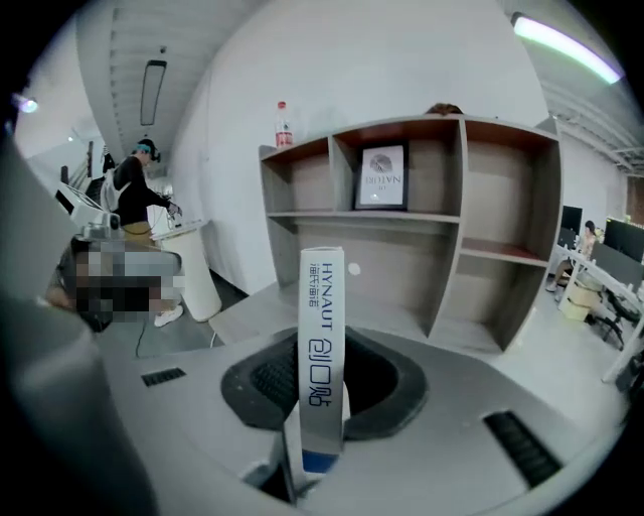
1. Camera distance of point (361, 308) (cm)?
~53.6 cm
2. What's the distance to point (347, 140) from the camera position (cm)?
~37.6 cm
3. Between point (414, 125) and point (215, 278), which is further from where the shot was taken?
point (215, 278)
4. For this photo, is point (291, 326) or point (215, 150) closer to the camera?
point (291, 326)
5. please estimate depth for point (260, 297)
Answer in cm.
~63.0 cm
